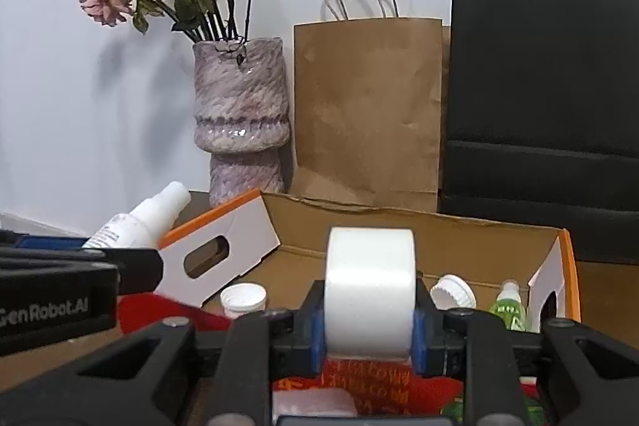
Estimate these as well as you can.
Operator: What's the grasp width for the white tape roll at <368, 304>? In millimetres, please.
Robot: about 23mm
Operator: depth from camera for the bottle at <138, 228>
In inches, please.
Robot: about 7in
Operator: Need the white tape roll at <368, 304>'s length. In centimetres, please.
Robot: about 4cm
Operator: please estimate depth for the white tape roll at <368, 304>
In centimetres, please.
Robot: about 11cm
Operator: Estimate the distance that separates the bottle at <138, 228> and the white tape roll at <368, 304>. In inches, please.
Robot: about 5in
